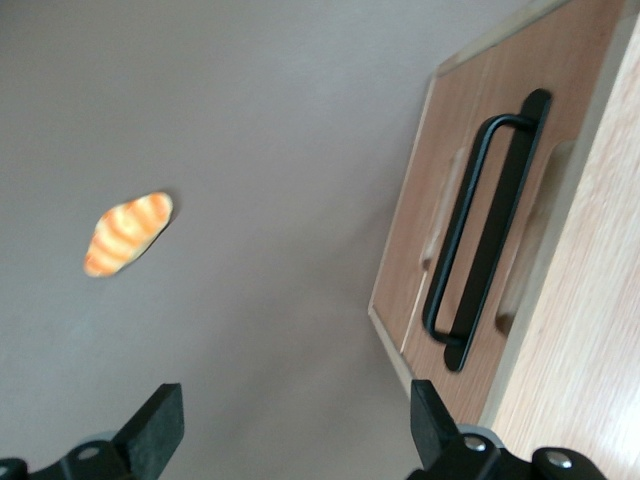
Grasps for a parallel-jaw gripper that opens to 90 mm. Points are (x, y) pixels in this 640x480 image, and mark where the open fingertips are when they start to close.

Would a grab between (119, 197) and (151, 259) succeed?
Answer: Yes

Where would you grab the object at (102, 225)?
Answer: [[100, 208], [154, 252]]

